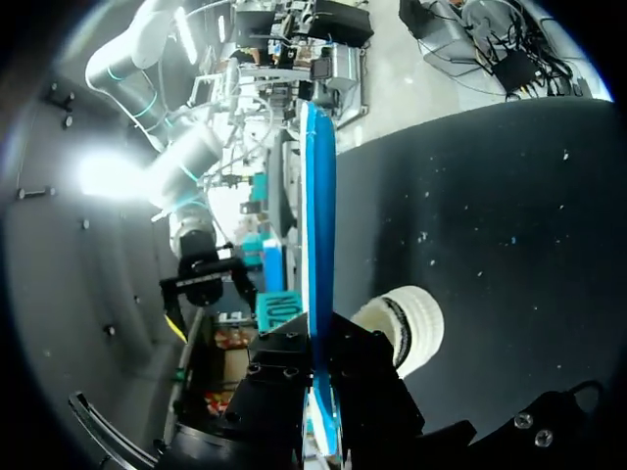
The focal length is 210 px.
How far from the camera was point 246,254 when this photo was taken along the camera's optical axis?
191.5 centimetres

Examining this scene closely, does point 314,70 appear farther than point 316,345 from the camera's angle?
Yes

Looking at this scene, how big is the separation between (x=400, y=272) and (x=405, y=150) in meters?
0.127

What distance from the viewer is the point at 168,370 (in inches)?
87.99

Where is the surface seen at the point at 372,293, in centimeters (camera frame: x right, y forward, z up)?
(6.6, 26.1, -6.7)

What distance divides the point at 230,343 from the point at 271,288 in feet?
9.319

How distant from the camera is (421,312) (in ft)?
0.487

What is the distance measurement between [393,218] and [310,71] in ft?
6.193

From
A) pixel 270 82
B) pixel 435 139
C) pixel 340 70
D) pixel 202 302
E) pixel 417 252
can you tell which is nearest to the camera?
pixel 435 139

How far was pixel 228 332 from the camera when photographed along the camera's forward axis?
3.474 metres

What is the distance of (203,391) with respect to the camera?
6.569ft

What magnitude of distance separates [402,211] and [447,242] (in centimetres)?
6.5

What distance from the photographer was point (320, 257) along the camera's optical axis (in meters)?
0.085

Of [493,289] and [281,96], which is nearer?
[493,289]

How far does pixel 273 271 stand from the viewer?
59.35 inches

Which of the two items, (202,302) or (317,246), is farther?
(202,302)

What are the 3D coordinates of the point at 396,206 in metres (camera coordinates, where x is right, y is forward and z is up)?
(0.077, 0.206, 0.038)

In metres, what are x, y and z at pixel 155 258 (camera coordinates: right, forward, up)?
(-3.671, 3.438, -0.360)

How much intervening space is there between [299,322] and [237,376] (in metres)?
3.742

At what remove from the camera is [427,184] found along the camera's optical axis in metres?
0.160

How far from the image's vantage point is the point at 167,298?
7.95 inches

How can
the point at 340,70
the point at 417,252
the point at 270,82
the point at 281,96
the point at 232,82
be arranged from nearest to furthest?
the point at 417,252, the point at 232,82, the point at 340,70, the point at 270,82, the point at 281,96

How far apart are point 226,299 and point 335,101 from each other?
2246mm
